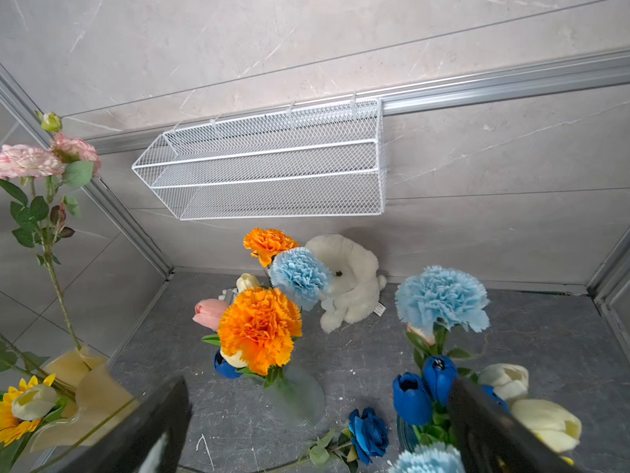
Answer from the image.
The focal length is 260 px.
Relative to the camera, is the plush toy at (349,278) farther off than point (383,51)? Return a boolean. true
